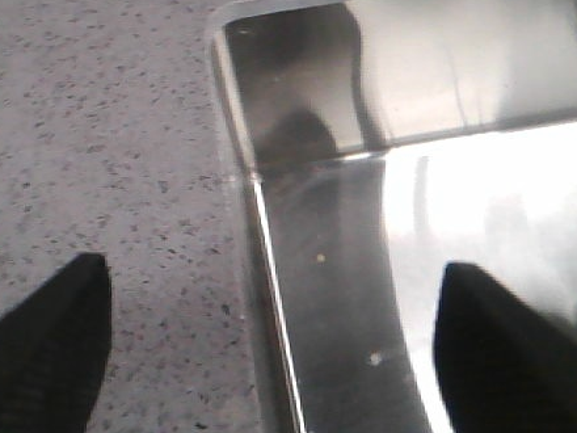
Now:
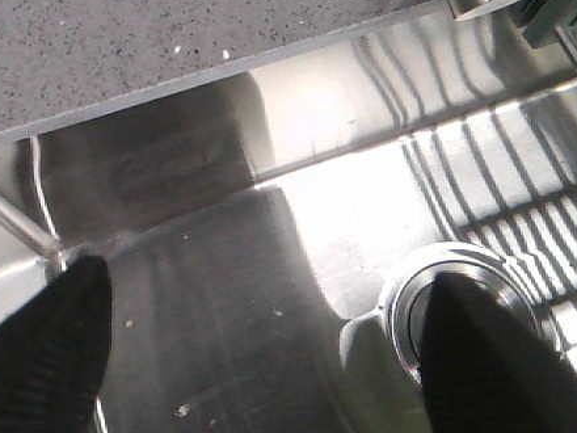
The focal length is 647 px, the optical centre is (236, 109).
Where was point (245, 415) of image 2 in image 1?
hidden
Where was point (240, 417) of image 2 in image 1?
hidden
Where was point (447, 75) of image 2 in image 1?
out of view
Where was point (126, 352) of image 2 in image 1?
[317, 286]
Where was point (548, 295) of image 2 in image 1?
out of view
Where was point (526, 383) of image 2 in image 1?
on the gripper
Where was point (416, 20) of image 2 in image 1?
out of view
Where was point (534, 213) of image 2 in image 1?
out of view
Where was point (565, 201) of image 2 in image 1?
out of view
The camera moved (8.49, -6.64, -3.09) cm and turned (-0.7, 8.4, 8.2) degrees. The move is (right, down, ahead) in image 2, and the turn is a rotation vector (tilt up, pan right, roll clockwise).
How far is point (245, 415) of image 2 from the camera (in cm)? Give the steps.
In image 1: hidden, so can't triangulate
Depth by eye ~ 45.4 cm
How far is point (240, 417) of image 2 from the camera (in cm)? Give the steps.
In image 1: hidden, so can't triangulate
Depth by eye ~ 45.3 cm
